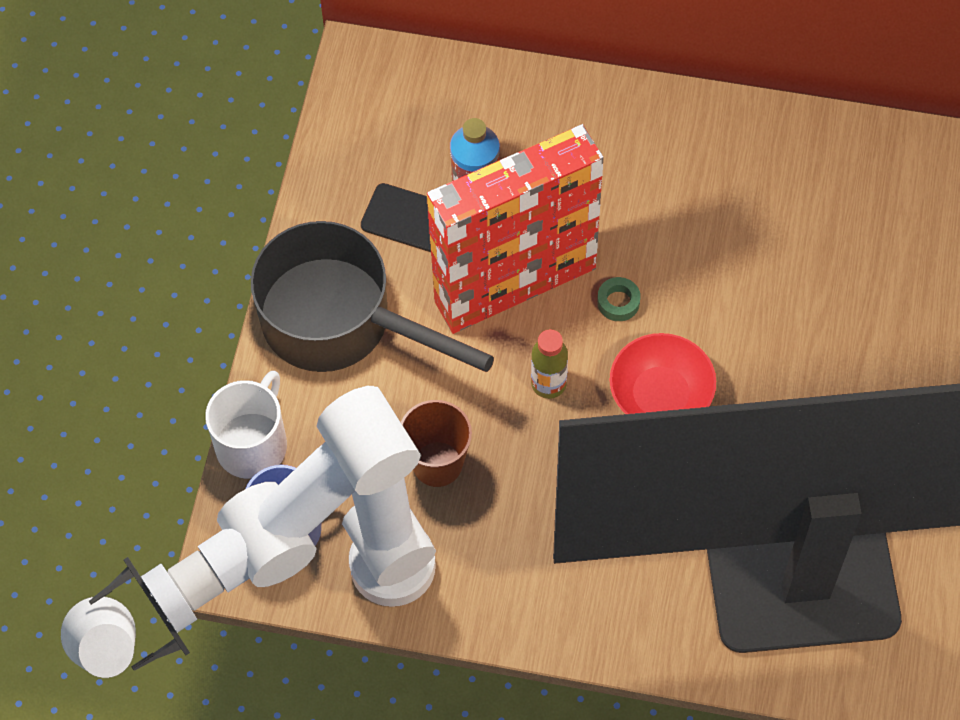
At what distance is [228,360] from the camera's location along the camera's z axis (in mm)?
3812

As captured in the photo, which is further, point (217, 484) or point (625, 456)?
point (217, 484)

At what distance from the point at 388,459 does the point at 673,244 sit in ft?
2.393

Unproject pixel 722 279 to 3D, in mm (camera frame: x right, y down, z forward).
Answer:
(315, -105, 2863)

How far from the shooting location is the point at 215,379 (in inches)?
149.45

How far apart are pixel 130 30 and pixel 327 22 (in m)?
1.168

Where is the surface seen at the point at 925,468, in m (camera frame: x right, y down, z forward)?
(0.482, 0.117, 2.384)

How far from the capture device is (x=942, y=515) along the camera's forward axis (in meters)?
2.515

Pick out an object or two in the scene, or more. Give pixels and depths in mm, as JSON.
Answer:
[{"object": "bowl", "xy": [662, 375], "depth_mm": 2798}, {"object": "monitor", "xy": [769, 497], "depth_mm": 2417}]

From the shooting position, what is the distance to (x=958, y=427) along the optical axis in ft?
7.521

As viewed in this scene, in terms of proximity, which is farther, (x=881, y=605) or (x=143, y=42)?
(x=143, y=42)

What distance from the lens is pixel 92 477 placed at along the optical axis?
3.718m

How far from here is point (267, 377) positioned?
8.917ft

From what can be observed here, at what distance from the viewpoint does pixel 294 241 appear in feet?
9.261

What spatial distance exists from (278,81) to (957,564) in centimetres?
184.3

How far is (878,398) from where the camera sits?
220.8 cm

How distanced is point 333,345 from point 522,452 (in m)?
0.271

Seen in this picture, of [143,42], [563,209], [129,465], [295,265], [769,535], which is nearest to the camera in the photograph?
[769,535]
